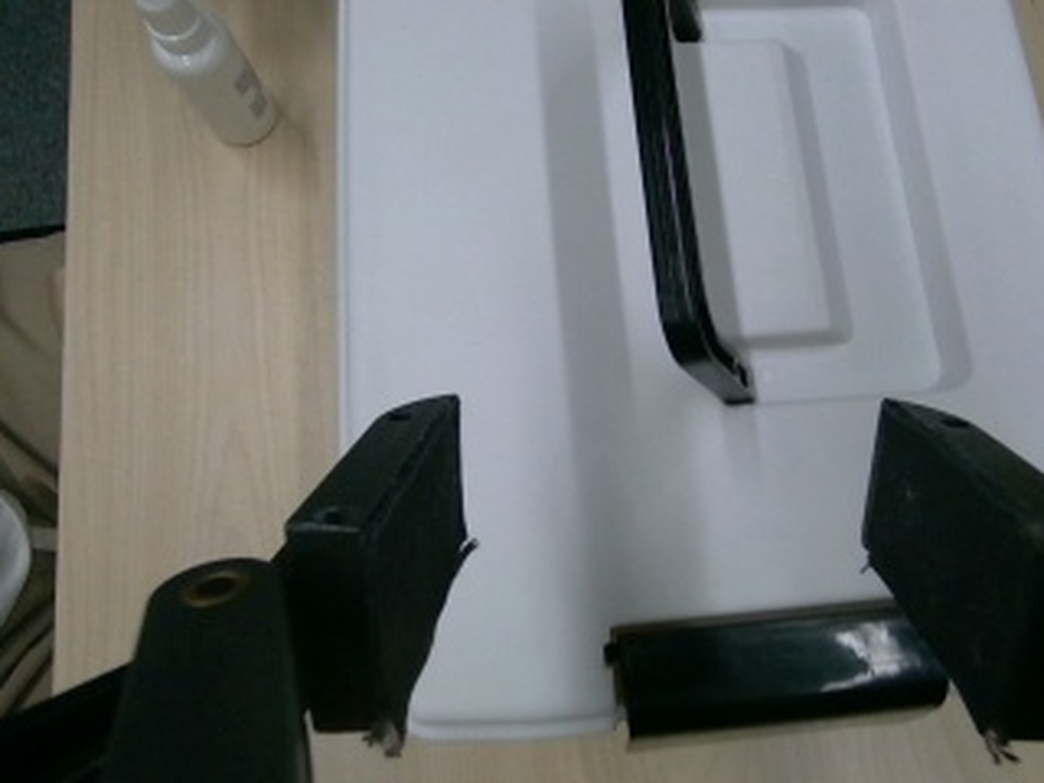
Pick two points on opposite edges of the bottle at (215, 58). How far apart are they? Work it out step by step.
Actual size: about 2.7 cm
Opposite edges: (179, 83), (236, 45)
Size in the image = sqrt((236 - 179)^2 + (83 - 45)^2) = 69 px
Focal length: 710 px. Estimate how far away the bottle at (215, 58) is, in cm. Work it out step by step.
Depth = focal length * actual size / size in the image = 710 * 2.7 / 69 = 27.8 cm
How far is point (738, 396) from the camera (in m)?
0.16
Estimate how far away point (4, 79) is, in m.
1.06
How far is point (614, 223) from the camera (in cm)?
16.7
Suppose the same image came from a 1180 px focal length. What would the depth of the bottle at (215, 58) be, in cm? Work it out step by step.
Depth = focal length * actual size / size in the image = 1180 * 2.7 / 69 = 46.2 cm
